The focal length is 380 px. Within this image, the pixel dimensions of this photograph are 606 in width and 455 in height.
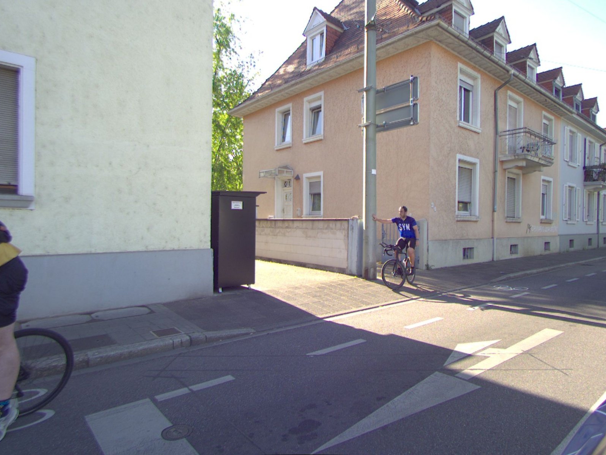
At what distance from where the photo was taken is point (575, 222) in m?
21.8

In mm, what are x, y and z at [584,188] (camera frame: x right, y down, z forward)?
(17041, -2251, 22680)

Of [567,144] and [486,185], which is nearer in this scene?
[486,185]

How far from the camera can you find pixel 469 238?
1364 cm

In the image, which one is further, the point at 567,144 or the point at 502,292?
the point at 567,144

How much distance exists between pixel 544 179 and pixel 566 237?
4.47 metres

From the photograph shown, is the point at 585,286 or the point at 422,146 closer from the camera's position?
the point at 585,286

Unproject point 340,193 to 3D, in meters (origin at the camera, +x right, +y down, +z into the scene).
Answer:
(1.52, -1.33, 15.18)

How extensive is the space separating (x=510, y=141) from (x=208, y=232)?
13940 mm

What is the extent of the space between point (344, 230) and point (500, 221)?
8659 mm

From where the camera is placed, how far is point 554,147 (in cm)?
1955

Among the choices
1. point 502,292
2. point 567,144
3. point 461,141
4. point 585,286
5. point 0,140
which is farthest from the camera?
point 567,144

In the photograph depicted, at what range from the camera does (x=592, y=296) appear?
8.19 metres

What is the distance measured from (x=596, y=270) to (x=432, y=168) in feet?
21.5

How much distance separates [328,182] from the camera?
15.7m

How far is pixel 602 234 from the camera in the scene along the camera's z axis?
2553 centimetres

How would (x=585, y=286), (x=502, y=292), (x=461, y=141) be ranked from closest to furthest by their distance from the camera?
1. (x=502, y=292)
2. (x=585, y=286)
3. (x=461, y=141)

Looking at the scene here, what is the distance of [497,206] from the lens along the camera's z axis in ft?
49.1

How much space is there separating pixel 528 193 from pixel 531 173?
3.23ft

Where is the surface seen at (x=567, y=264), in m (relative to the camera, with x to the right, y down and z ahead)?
(10.26, 1.39, 14.53)

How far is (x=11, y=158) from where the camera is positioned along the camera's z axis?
5395 mm

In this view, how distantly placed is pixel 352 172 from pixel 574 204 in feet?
53.0

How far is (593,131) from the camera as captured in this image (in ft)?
78.1
